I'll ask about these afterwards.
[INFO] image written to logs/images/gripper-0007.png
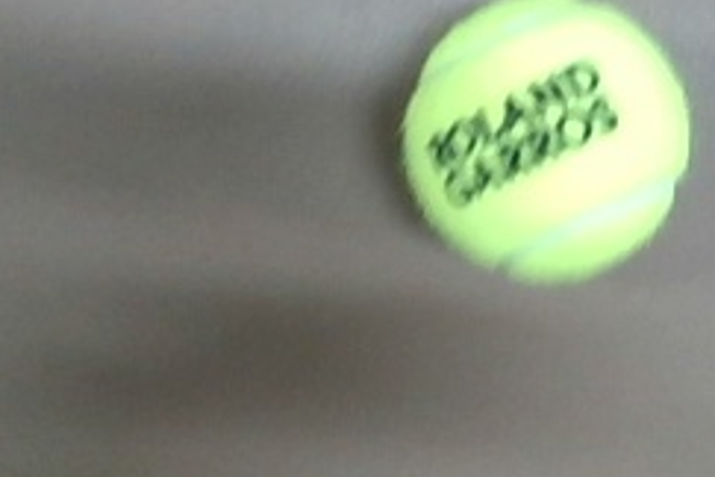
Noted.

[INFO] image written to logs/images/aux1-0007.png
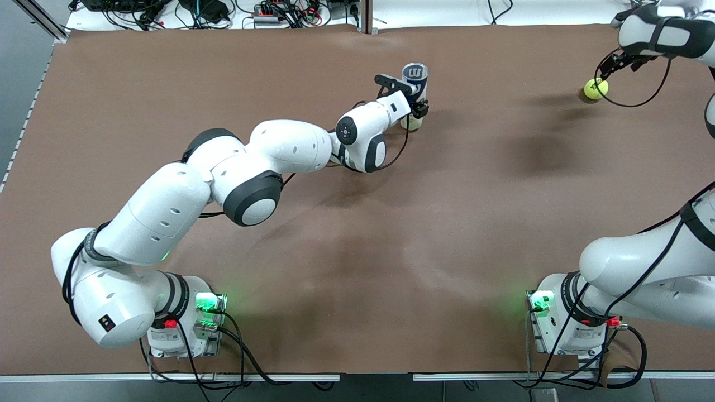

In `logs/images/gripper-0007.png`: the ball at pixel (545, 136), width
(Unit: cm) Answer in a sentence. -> I'd put it at 6.6 centimetres.
